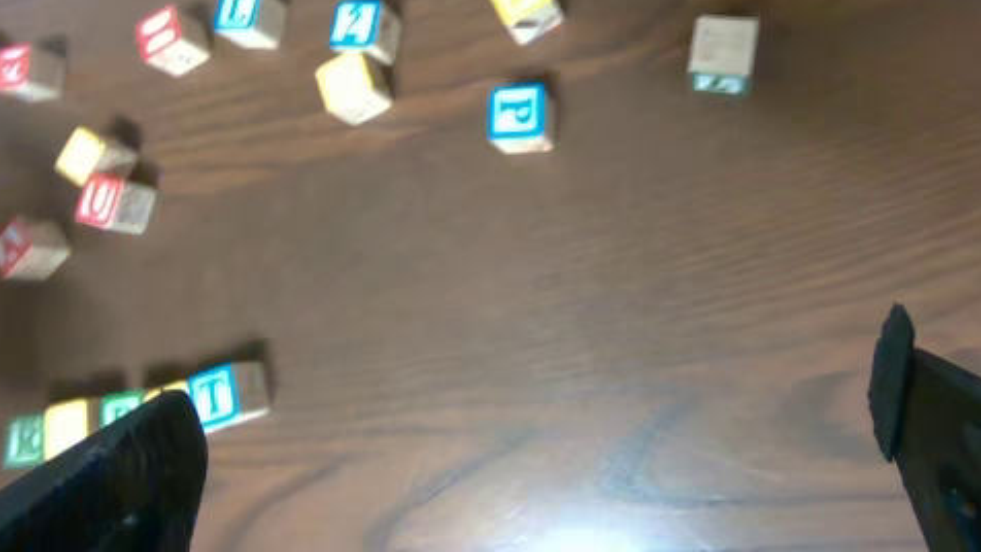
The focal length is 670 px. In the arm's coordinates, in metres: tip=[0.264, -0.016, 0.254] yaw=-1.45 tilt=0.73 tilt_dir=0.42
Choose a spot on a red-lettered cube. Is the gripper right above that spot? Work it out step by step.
Red-lettered cube: at (172, 38)
Going straight down, the gripper lands at: (657, 376)
Error right in the image ≈ -0.301 m
Error up in the image ≈ 0.211 m
Image right, in the arm's axes = (cos(yaw), sin(yaw)) = (cos(-1.45), sin(-1.45)) = (0.121, -0.993)
Image up, in the arm's axes = (-sin(yaw), cos(yaw)) = (0.993, 0.121)
Move = error right × image right + error up × image up = -0.301 × (0.121, -0.993) + 0.211 × (0.993, 0.121) = (0.173, 0.324) m
Goal = tip + move = (0.264, -0.016) + (0.173, 0.324) = (0.437, 0.308) m
Length of the move = √(0.173² + 0.324²) = 0.367 m
Lined up (within 0.02 m)? 0.367 ≥ 0.02, so no
